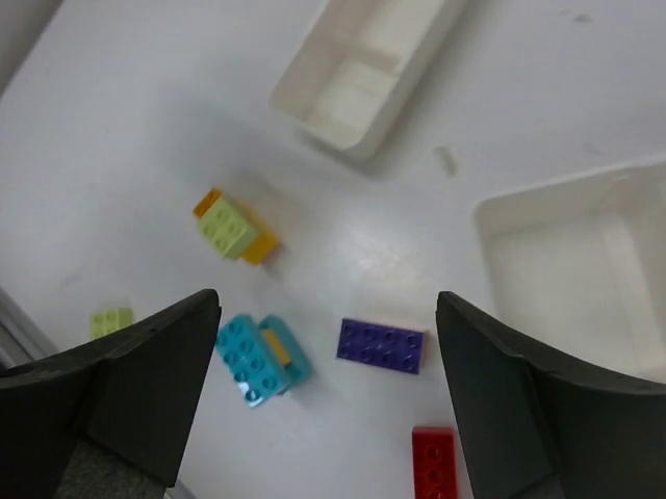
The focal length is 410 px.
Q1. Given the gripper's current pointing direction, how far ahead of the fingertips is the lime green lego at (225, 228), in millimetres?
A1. 138 mm

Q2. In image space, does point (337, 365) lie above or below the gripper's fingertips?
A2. below

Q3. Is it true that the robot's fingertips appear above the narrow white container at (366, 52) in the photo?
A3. no

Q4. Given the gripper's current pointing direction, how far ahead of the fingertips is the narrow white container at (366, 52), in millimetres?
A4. 313 mm

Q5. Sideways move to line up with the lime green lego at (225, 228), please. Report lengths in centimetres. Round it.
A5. 9 cm left

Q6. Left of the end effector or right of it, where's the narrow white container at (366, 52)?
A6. right

